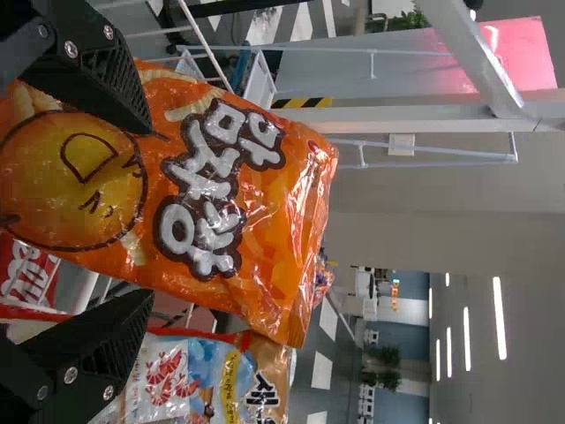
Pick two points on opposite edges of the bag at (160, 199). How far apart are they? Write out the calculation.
Real size ≈ 13.4 cm
Edges: (129, 280), (205, 84)
Apparent size = √((205 − 129)² + (280 − 84)²) = 210 px
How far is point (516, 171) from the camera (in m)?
1.450
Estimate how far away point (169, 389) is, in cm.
17.3
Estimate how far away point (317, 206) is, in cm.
25.1
